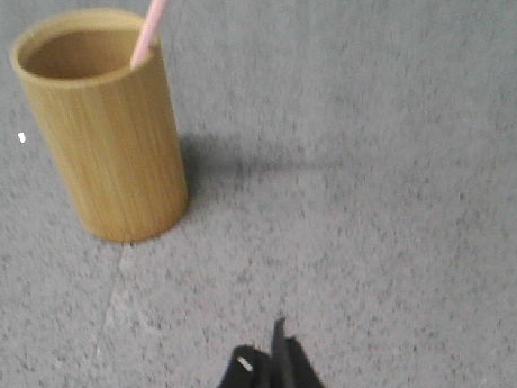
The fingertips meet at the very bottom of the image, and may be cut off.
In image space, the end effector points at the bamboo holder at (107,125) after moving up.
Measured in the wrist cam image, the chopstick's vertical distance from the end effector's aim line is 73 millimeters up.
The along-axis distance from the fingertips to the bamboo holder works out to 208 millimeters.
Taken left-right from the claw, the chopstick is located 58 millimeters to the left.
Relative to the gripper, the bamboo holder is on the left.
